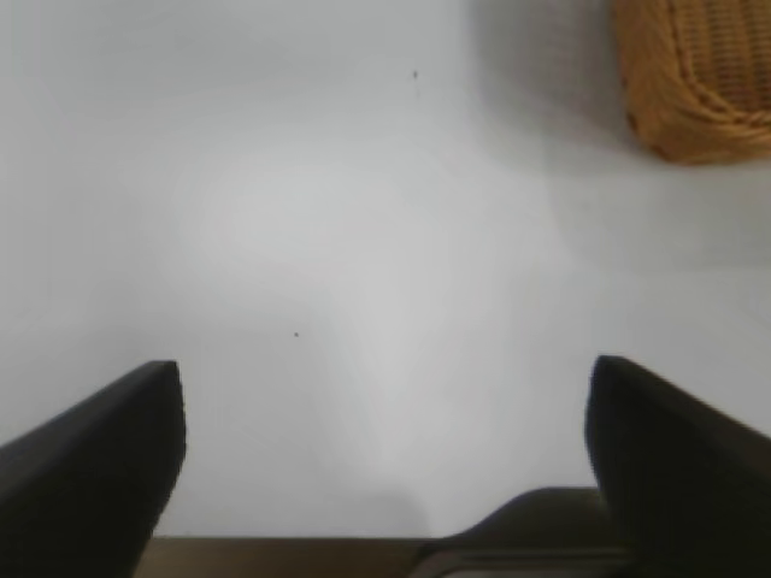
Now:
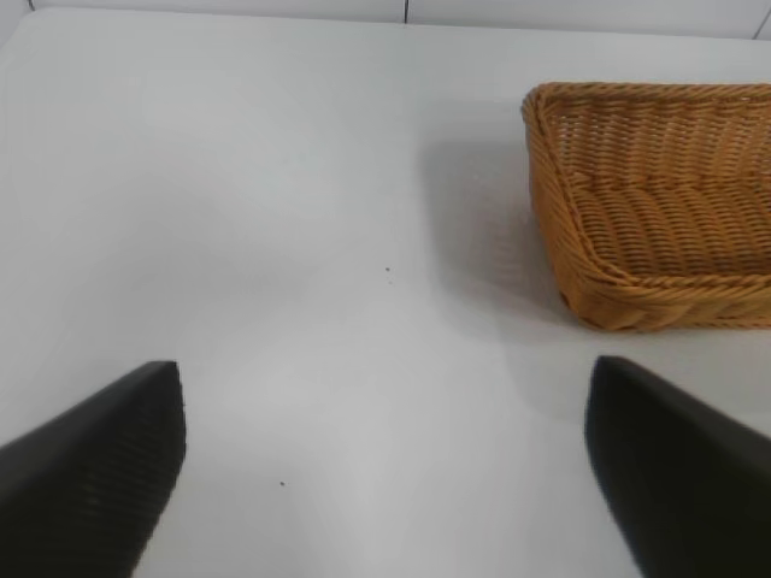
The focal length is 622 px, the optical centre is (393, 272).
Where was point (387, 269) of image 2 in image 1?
[416, 73]
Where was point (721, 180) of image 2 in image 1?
out of view
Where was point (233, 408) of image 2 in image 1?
[237, 247]
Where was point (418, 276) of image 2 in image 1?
[454, 84]
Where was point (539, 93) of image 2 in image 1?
out of view
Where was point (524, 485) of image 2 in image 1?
[560, 341]
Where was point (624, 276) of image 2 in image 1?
[726, 109]
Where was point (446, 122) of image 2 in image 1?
out of view
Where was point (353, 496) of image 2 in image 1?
[372, 348]
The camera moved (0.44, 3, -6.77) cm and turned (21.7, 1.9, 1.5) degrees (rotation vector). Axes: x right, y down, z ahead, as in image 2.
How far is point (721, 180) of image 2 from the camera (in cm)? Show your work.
In image 1: out of view, so can't triangulate
Depth by eye ≈ 51.7 cm
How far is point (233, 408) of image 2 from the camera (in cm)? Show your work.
In image 1: (237, 247)
Lens distortion: small
Corrected for the turn = (237, 247) rotated by (-21.7, -1.9, -1.5) degrees = (207, 497)
Parallax in y = 497 - 408 = 89 px
Pixels from centre = 497 - 272 = 225 px
Depth = (focal length × move down - pixels from centre × move ahead) / parallax = (622 × 3 - 225 × (-6.77)) / 89 = (1866 - (-1523.25)) / 89 = 3389.25 / 89 = 38.1 cm
